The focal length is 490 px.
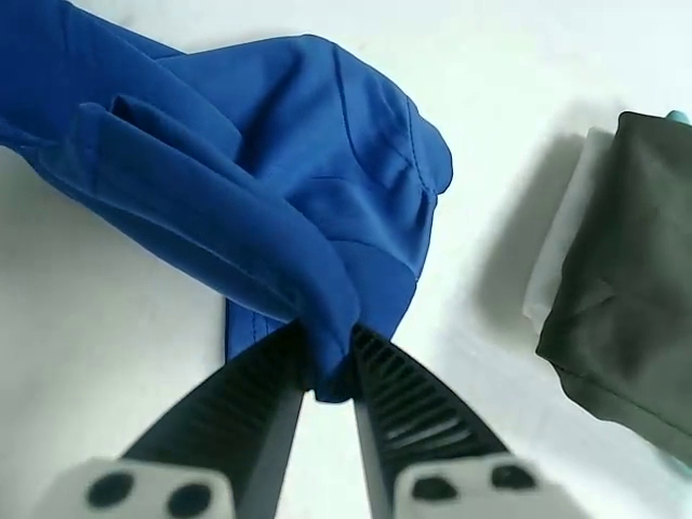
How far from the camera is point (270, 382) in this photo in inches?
4.28

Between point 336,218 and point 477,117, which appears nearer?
point 336,218

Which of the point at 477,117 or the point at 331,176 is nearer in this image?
the point at 331,176

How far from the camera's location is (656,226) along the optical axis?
8.48 inches

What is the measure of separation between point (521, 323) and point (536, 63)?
0.496 feet

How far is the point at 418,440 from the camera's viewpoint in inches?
3.50

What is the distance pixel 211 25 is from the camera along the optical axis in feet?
0.786

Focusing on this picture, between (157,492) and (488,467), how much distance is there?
0.050 m

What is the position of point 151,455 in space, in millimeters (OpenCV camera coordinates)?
(-35, 33, 83)

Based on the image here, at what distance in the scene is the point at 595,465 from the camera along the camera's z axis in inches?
9.86

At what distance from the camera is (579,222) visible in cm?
24.8

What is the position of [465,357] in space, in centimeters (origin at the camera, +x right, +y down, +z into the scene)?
(5.4, 4.9, 24.3)

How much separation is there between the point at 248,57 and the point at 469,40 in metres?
0.131

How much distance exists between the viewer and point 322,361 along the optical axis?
0.423 ft

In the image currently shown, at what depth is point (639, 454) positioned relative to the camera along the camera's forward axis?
0.844 ft

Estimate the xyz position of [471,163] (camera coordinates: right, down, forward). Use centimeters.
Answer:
(6.1, -5.2, 26.2)

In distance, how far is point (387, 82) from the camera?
22.6 cm

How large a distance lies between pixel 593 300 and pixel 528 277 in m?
0.054

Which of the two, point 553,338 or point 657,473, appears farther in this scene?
point 657,473

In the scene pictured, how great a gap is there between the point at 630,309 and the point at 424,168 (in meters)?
0.107

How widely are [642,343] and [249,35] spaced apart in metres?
0.228
